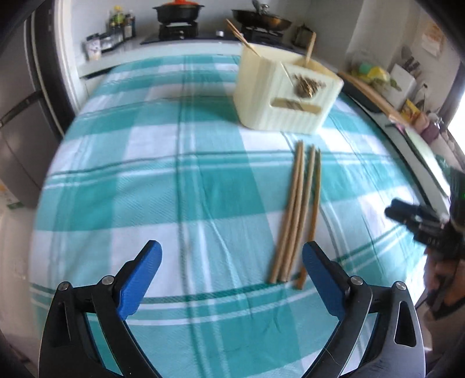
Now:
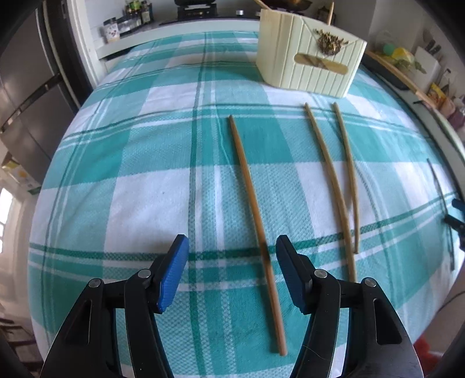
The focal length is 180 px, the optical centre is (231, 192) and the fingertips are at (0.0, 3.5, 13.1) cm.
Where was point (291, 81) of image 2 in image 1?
[267, 124]
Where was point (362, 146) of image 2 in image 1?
[328, 186]
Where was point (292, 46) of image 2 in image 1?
[269, 93]
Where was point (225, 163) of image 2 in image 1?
[207, 217]
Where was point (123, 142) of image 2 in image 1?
[112, 192]
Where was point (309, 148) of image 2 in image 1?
[279, 196]
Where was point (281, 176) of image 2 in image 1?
[255, 226]
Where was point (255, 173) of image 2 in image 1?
[232, 226]
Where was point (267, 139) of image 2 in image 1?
[243, 191]
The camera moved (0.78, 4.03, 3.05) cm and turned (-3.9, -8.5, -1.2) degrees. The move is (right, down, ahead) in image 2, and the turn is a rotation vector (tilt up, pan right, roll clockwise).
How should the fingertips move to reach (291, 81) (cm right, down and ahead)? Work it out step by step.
In image 1: (267, 124)
Lens distortion: too large to triangulate
Depth by eye ≈ 22.4 cm
Right of the camera ≈ 9.3 cm
Down from the camera ≈ -16.8 cm
Offset = (right, down, depth) − fingertips = (9.3, -16.8, 22.4) − (0.0, 3.5, 13.1) = (9.3, -20.3, 9.3) cm
Between the fingers? no
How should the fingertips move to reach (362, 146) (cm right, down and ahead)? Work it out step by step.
In image 1: (328, 186)
Lens distortion: too large to triangulate
Depth by eye ≈ 18.5 cm
Right of the camera ≈ 17.3 cm
Down from the camera ≈ -6.1 cm
Offset = (right, down, depth) − fingertips = (17.3, -6.1, 18.5) − (0.0, 3.5, 13.1) = (17.3, -9.6, 5.4) cm
Between the fingers? no
